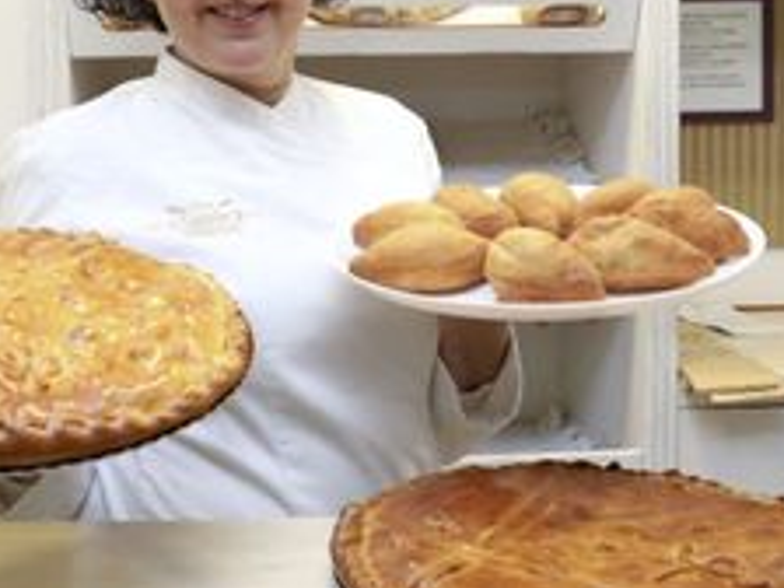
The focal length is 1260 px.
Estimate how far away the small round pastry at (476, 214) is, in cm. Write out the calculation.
Opposite edges: (446, 184), (504, 230)
Real size ≈ 5.8 cm
Size in the image = √((504 − 446)² + (230 − 184)²) = 74 px
Depth = focal length × real size ÷ size in the image = 1260 × 5.8 ÷ 74 = 98.8 cm
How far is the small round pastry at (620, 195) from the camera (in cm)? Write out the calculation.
Opposite edges: (578, 205), (653, 188)
Real size ≈ 6.1 cm
Size in the image = √((653 − 578)² + (205 − 188)²) = 77 px
Depth = focal length × real size ÷ size in the image = 1260 × 6.1 ÷ 77 = 99.8 cm
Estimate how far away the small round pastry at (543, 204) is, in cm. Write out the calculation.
Opposite edges: (501, 200), (577, 200)
Real size ≈ 6.0 cm
Size in the image = 577 − 501 = 76 px
Depth = focal length × real size ÷ size in the image = 1260 × 6.0 ÷ 76 = 99.5 cm
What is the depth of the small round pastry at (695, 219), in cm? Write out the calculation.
Opposite edges: (646, 192), (746, 250)
Real size ≈ 8.6 cm
Size in the image = √((746 − 646)² + (250 − 192)²) = 116 px
Depth = focal length × real size ÷ size in the image = 1260 × 8.6 ÷ 116 = 93.4 cm
